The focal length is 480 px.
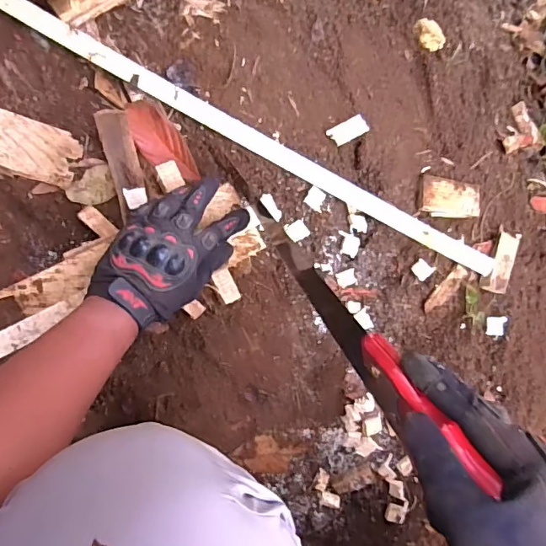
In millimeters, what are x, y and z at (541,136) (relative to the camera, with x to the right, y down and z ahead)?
(434, -222, 783)

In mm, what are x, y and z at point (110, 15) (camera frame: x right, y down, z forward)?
(-211, -335, 629)

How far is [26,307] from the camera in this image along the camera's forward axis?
512 mm

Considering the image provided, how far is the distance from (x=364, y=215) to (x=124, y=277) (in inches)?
13.89

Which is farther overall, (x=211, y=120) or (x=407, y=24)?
(x=407, y=24)

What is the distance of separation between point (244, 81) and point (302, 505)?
0.578 meters

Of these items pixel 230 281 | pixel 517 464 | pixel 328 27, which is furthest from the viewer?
pixel 328 27

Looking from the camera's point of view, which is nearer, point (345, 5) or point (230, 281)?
point (230, 281)

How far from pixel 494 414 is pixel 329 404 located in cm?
37.2

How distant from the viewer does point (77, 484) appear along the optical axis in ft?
0.785

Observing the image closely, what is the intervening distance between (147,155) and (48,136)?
0.122m

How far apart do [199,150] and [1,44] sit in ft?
0.907

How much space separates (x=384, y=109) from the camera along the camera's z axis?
2.278ft

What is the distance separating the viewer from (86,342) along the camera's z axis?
1.372ft

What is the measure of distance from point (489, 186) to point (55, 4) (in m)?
0.631

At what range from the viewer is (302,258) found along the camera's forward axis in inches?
25.78

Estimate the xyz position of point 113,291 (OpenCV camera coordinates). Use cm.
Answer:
(-15.5, 1.8, 46.9)

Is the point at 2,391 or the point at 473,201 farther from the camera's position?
the point at 473,201

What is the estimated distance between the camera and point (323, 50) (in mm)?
670

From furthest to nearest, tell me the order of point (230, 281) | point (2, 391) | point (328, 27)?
1. point (328, 27)
2. point (230, 281)
3. point (2, 391)

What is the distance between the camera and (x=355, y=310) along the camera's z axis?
0.668 metres

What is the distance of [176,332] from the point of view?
62.9 cm

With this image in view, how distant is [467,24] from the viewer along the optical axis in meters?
0.748
